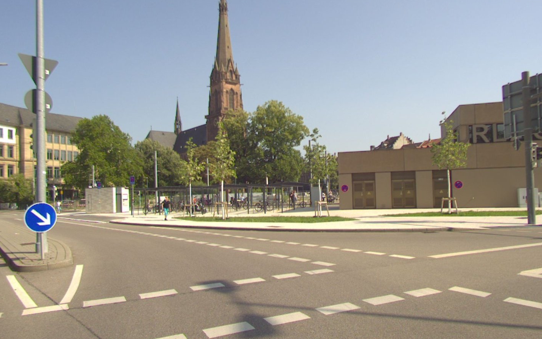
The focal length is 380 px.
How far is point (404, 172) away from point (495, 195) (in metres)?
6.38

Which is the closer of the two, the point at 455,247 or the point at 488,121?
the point at 455,247

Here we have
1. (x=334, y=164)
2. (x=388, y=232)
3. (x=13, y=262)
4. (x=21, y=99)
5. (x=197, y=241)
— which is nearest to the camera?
(x=13, y=262)

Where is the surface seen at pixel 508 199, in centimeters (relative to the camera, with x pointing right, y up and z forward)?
(1703, -212, 2711)

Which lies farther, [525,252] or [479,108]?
[479,108]

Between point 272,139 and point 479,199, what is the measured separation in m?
53.9

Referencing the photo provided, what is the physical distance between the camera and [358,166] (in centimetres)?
3016

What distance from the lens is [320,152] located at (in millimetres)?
24911

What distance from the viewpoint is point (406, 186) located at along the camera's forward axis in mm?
29386

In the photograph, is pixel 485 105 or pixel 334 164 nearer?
pixel 334 164

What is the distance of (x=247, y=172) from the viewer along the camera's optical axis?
7745cm

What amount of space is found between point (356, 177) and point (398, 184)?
3.24 m

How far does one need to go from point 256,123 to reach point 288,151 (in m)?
8.70

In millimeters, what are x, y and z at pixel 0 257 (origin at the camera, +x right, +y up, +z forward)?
(-6744, -2122, 9440)

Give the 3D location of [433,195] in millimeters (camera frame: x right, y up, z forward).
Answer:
(12354, -1938, 28735)

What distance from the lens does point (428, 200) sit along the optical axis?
93.6 ft

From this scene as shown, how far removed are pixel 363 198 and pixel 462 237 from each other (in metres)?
18.8

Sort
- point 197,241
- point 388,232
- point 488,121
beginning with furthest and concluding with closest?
point 488,121 → point 388,232 → point 197,241

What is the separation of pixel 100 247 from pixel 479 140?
86.8 feet

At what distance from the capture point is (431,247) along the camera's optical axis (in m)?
9.19

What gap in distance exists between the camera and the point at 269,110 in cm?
7636

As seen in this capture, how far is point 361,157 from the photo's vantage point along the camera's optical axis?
98.8 feet

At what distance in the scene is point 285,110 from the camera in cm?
7714
